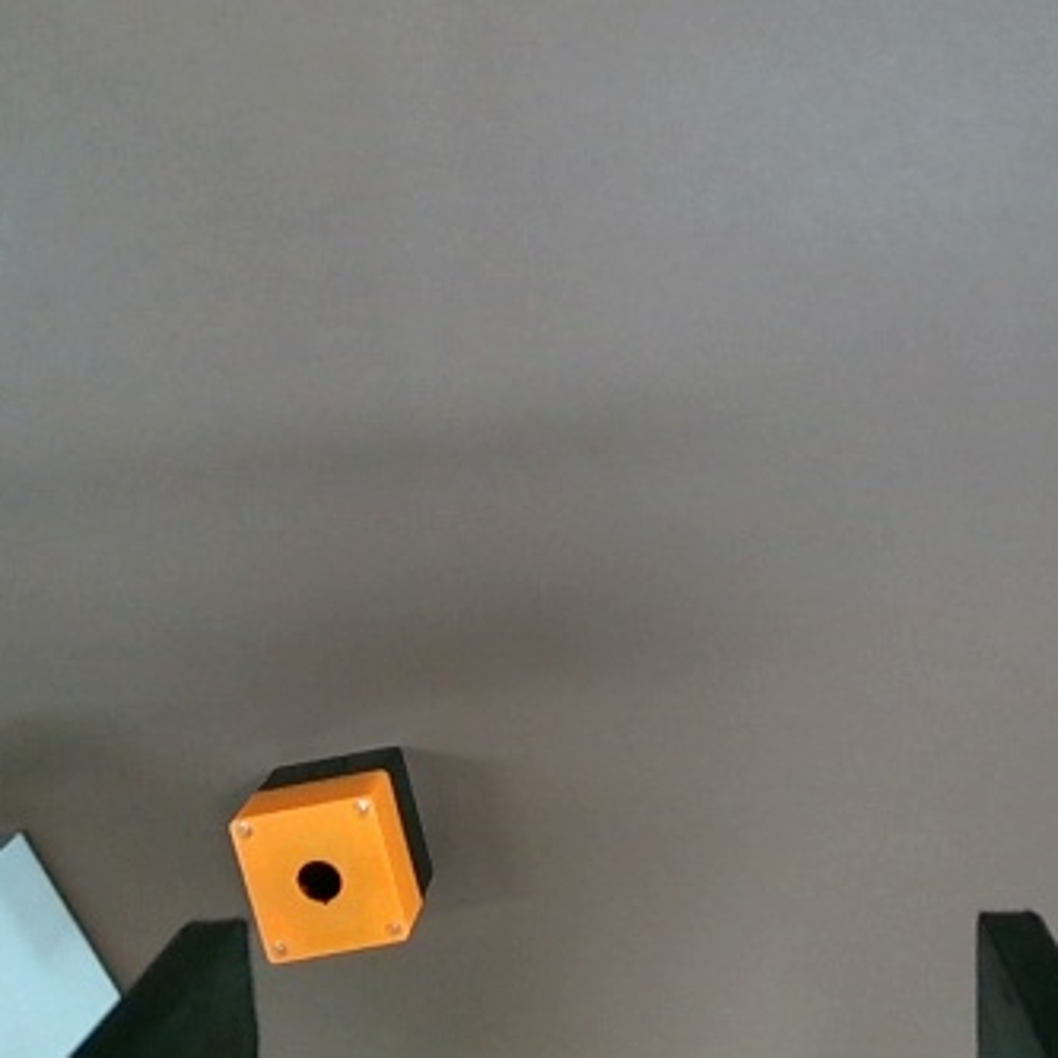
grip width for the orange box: 3.5 in
